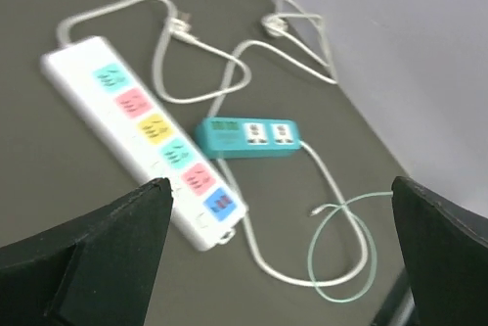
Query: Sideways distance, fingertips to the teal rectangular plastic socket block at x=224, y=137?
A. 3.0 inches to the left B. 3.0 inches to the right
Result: A
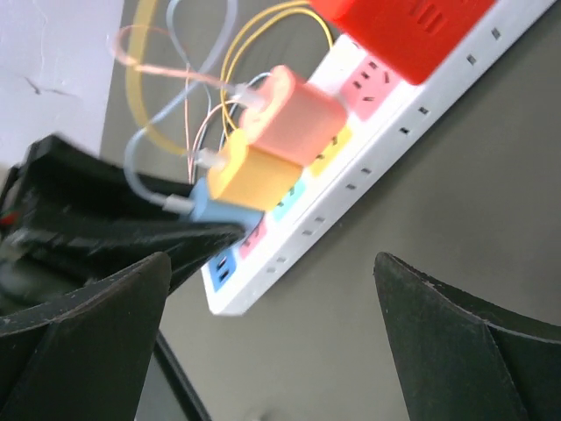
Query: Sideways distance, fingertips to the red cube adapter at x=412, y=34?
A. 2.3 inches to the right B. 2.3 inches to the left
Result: A
